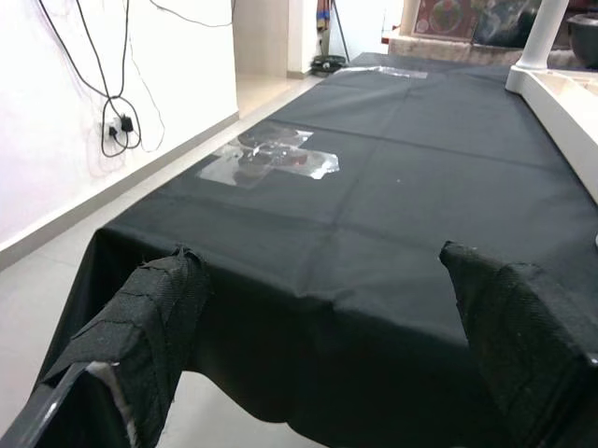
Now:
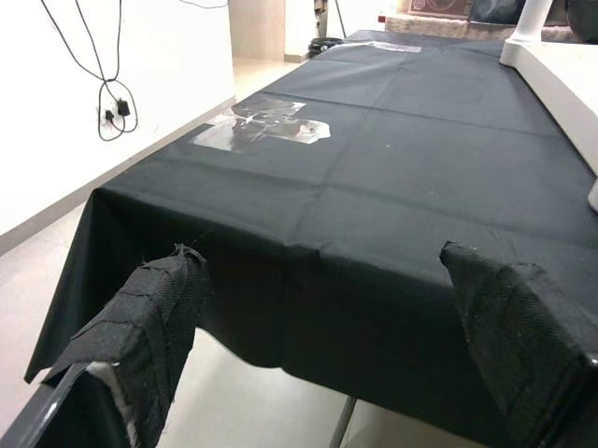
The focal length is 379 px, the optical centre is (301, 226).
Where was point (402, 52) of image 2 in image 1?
[408, 78]
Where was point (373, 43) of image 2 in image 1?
[378, 68]
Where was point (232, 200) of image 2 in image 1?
[240, 242]
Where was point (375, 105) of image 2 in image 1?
[383, 135]
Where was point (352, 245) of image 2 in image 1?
[366, 296]
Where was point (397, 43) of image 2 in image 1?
[402, 68]
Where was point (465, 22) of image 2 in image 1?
[468, 45]
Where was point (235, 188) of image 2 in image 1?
[243, 228]
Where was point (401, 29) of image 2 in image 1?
[404, 51]
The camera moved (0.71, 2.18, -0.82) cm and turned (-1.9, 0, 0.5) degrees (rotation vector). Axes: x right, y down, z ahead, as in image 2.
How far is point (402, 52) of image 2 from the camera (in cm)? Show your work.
Match in image 1: (408, 78)
Lens distortion: small
With the camera's turn undone = (408, 78) rotated by (1.9, 0, -0.5) degrees = (408, 62)
Disparity in y = 62 - 52 = 10 px
Pixels from centre = 62 - 226 = -164 px
Depth = (focal length × move down - pixels from centre × move ahead) / disparity = (379 × 2.18 - (-164) × (-0.82)) / 10 = (826.22 - 134.48) / 10 = 691.74 / 10 = 69.2 cm
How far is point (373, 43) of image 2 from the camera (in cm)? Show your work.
Match in image 1: (378, 68)
Lens distortion: small
With the camera's turn undone = (378, 68) rotated by (1.9, 0, -0.5) degrees = (378, 52)
Disparity in y = 52 - 43 = 9 px, too small to triangulate
Depth by eye ≈ 75.6 cm
